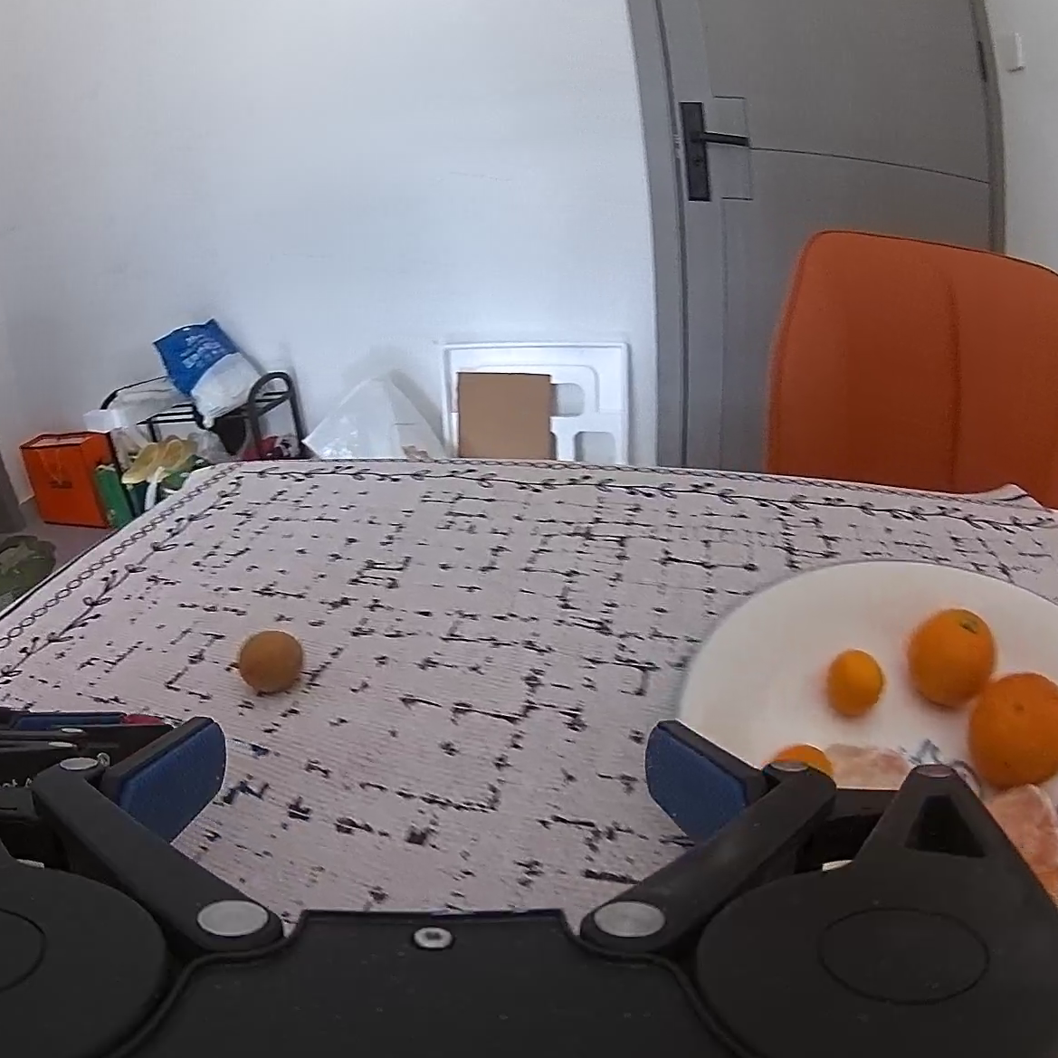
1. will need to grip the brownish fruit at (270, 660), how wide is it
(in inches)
1.1
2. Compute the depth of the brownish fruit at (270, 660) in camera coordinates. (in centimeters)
26.8
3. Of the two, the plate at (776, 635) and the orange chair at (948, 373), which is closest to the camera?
plate
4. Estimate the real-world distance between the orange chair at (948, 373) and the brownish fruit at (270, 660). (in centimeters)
68.9
